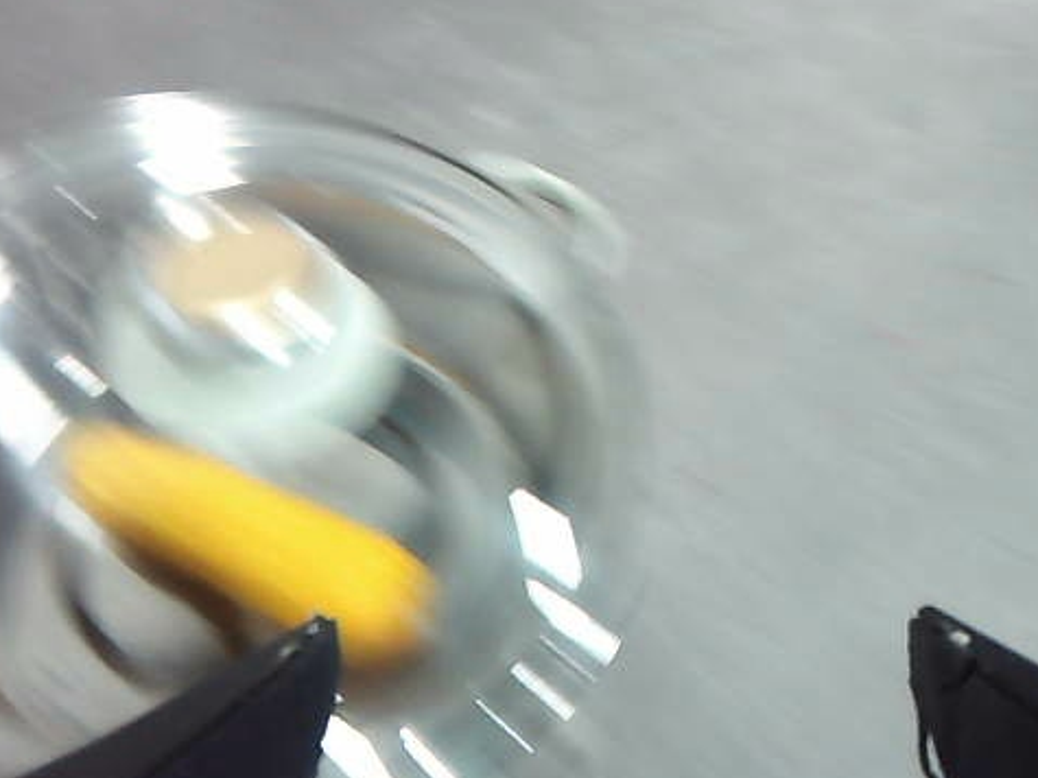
Operator: Any corn in view? Answer yes or no.
Robot: yes
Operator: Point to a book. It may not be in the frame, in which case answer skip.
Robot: skip
